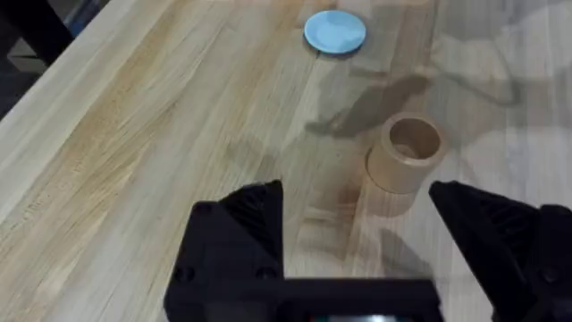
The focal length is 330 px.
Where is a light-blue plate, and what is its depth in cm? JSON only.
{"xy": [334, 29], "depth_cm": 43.1}
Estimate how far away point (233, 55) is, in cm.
41.7
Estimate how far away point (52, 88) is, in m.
0.394
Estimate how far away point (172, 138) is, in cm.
35.8
